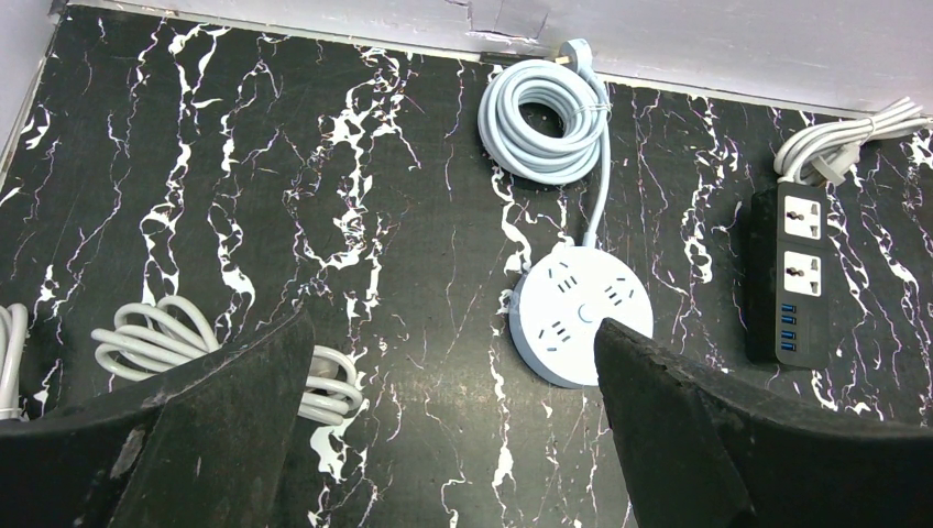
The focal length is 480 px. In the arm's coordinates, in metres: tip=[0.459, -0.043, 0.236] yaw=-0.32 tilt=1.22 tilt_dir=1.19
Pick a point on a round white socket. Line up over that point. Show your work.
Round white socket: pixel (581, 288)
Spot straight below the gripper: (404, 387)
Gap right in the picture ~ 0.131 m
Gap up in the picture ~ 0.074 m
Picture right, in the arm's axes = (cos(yaw), sin(yaw)) = (cos(-0.32), sin(-0.32)) = (0.949, -0.315)
Picture up, in the arm's axes = (-sin(yaw), cos(yaw)) = (0.315, 0.949)
Move = gap right * picture right + gap up * picture up = 0.131 * (0.949, -0.315) + 0.074 * (0.315, 0.949) = (0.148, 0.029) m
New position = tip + move = (0.459, -0.043) + (0.148, 0.029) = (0.607, -0.014) m
Length of the move = sqrt(0.148**2 + 0.029**2) = 0.151 m
Lined up to begin with (within 0.02 m)? 0.151 >= 0.02, so no
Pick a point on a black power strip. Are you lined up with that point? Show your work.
Black power strip: pixel (786, 248)
Spot straight below the gripper: (404, 387)
Gap right in the picture ~ 0.311 m
Gap up in the picture ~ 0.115 m
Picture right, in the arm's axes = (cos(yaw), sin(yaw)) = (cos(-0.32), sin(-0.32)) = (0.949, -0.315)
Picture up, in the arm's axes = (-sin(yaw), cos(yaw)) = (0.315, 0.949)
Move = gap right * picture right + gap up * picture up = 0.311 * (0.949, -0.315) + 0.115 * (0.315, 0.949) = (0.331, 0.011) m
New position = tip + move = (0.459, -0.043) + (0.331, 0.011) = (0.790, -0.032) m
Length of the move = sqrt(0.331**2 + 0.011**2) = 0.331 m
Lined up (within 0.02 m)? 0.331 >= 0.02, so no
